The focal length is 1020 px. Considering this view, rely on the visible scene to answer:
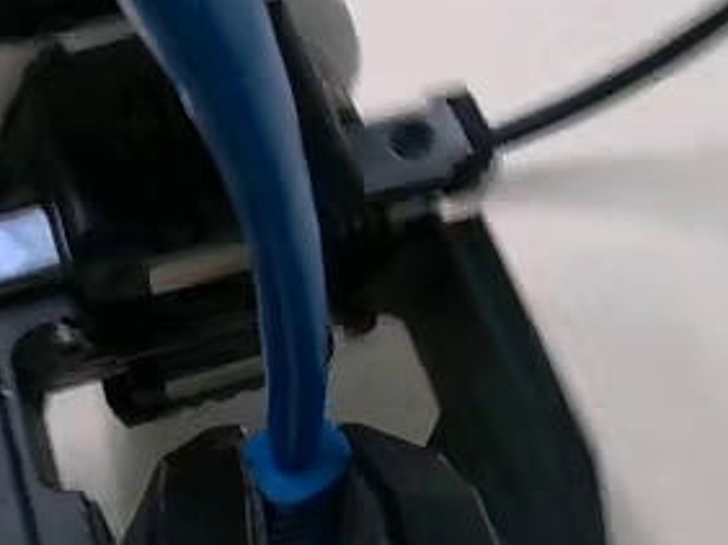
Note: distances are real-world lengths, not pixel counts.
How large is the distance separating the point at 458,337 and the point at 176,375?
3.8 cm

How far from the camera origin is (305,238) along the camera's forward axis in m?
0.075

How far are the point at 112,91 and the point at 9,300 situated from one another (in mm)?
29

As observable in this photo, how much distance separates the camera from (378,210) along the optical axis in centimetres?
13.3

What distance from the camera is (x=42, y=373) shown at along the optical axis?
0.125 m

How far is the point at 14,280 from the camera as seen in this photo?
0.122 meters

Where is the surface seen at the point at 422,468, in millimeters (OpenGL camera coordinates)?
(5, -16, -83)

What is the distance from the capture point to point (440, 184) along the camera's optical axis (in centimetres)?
13.3

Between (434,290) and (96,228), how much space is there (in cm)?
4.4

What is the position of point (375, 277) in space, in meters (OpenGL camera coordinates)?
(0.001, -0.001, -0.145)

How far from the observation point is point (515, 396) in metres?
0.119

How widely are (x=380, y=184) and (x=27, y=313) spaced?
47mm

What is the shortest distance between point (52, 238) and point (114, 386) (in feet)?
0.086

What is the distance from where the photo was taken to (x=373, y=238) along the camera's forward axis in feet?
0.444

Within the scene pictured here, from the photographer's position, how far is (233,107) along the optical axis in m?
0.063

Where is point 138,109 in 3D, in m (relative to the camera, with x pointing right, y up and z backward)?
(-0.028, 0.020, -0.126)

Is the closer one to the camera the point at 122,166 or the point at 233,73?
the point at 233,73

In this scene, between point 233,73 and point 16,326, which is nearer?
point 233,73

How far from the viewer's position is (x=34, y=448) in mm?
112
